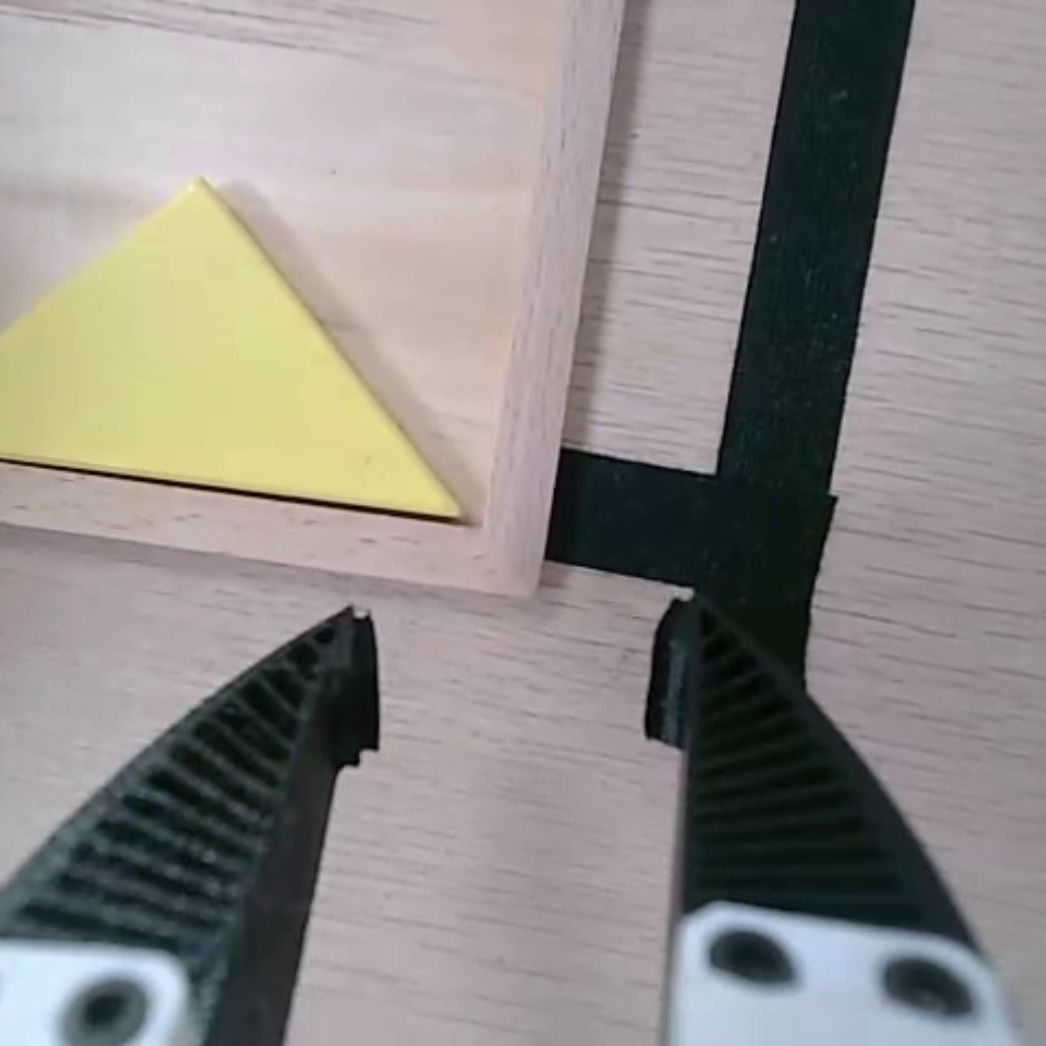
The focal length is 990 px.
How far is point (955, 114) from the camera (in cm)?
16.0
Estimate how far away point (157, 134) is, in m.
0.166
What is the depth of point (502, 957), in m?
0.166
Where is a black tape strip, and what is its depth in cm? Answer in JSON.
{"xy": [820, 286], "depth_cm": 16.1}
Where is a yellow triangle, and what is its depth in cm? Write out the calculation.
Position in the image: (190, 371)
Endpoints: (171, 483), (212, 187)
Size in the image = √((212 − 171)² + (483 − 187)²) = 299 px
Physical size ≈ 4.8 cm
Depth = focal length × physical size ÷ size in the image = 990 × 4.8 ÷ 299 = 15.9 cm
